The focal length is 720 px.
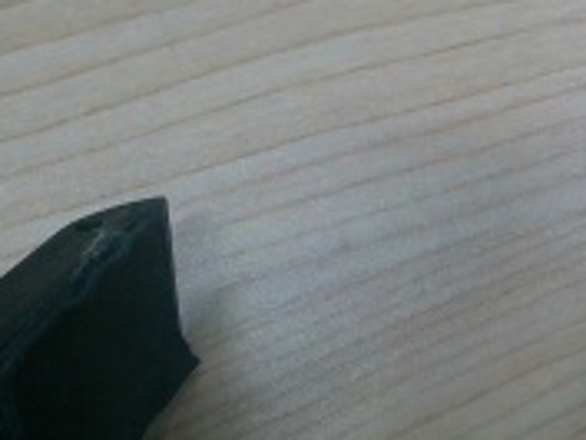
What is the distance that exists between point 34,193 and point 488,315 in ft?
0.24

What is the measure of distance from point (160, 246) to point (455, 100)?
0.06 metres

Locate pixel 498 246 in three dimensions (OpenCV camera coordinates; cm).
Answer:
(3.1, 0.4, 10.5)

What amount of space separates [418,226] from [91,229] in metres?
0.05

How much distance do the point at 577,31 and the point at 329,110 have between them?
1.81 inches

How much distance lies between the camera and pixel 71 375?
0.07 metres

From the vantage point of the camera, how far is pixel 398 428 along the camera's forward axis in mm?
96

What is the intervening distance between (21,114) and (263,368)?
0.201ft

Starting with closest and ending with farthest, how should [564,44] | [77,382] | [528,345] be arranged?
[77,382]
[528,345]
[564,44]

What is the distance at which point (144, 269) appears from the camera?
0.09 meters

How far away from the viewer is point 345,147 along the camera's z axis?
0.381 feet

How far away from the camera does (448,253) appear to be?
0.11m

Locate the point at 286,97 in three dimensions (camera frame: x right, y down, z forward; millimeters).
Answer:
(-1, -21, 122)

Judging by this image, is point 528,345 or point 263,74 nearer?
point 528,345

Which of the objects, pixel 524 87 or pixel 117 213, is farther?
pixel 524 87

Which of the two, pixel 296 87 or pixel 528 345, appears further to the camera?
pixel 296 87

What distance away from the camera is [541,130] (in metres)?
0.11

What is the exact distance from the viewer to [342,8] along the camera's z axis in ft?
0.42

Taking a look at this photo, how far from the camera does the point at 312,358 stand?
0.10 meters

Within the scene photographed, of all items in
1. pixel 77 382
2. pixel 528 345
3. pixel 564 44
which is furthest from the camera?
pixel 564 44

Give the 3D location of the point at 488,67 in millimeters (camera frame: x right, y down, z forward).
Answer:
(33, -26, 119)

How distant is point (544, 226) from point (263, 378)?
47 millimetres

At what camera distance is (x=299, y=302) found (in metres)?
0.11
